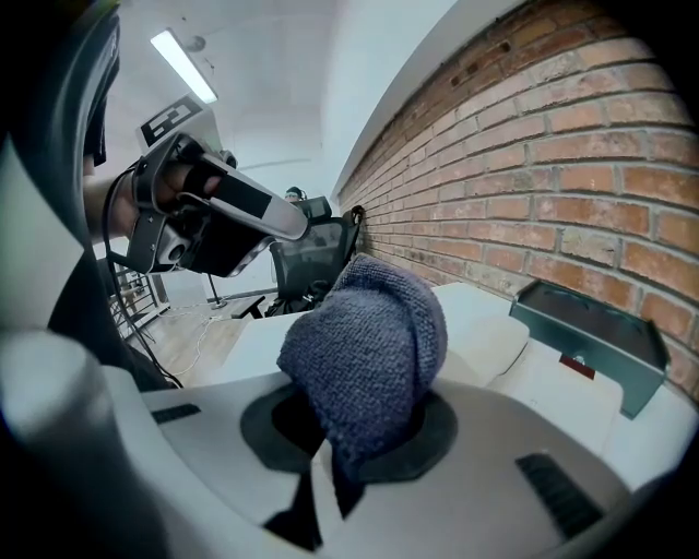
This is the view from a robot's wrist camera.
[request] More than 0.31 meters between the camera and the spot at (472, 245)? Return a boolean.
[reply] true
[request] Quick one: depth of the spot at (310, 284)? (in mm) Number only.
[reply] 977
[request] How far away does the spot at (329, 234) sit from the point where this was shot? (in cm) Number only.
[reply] 101.0
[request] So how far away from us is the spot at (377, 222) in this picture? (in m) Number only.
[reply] 1.075
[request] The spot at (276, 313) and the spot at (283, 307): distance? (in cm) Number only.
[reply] 5.5
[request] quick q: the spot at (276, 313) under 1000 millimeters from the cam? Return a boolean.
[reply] true
